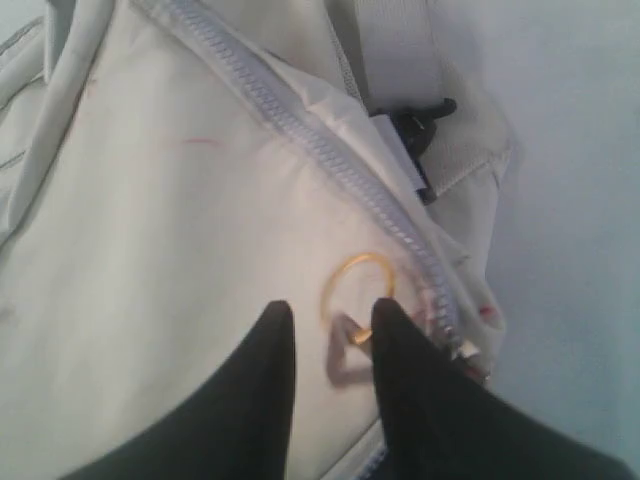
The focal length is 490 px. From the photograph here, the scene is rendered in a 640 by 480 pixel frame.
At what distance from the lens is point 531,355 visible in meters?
0.244

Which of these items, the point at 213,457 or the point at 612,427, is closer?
the point at 213,457

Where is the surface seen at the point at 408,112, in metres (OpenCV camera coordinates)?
(0.047, -0.056, 0.260)

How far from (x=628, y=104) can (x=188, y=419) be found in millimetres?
284

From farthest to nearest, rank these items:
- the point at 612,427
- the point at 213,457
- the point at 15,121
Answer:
the point at 15,121 > the point at 612,427 > the point at 213,457

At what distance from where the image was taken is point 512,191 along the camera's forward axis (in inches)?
10.59

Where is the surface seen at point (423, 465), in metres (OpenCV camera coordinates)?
(0.014, 0.033, 0.066)

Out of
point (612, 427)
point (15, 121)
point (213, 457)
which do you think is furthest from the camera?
point (15, 121)

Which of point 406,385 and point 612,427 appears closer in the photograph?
point 406,385

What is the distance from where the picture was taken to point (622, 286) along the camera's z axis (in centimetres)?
24.3

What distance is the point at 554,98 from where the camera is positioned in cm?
27.8

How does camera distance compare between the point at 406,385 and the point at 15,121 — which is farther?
the point at 15,121

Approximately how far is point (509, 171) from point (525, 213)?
0.083 feet

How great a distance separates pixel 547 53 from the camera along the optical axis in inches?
11.31

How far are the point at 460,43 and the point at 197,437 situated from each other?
0.954 ft

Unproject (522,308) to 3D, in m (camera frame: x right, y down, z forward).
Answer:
(0.103, 0.046, 0.251)

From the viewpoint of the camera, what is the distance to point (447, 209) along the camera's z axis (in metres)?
0.248

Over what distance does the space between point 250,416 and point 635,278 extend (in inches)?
9.33

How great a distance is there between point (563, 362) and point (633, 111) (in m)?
0.139

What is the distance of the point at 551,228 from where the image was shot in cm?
25.9

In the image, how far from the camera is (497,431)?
0.065 m

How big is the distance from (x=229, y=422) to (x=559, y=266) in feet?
0.744

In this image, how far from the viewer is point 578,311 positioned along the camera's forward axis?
0.802 feet
